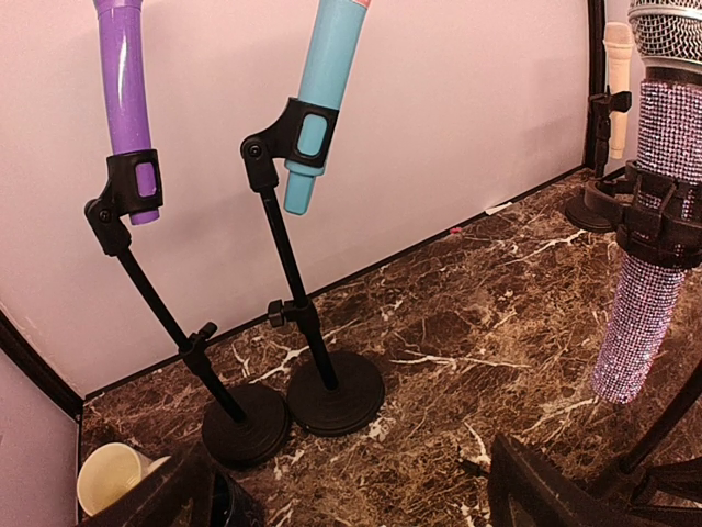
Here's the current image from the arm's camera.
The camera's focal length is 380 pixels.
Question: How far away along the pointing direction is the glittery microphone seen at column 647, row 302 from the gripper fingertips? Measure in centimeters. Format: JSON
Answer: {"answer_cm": 6.9}

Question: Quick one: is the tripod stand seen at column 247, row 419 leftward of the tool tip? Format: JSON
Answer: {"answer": true}

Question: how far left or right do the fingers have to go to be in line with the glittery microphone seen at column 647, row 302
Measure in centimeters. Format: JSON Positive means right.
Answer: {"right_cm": 15.7}

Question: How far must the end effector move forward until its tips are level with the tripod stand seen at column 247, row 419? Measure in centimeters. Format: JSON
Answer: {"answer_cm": 22.9}

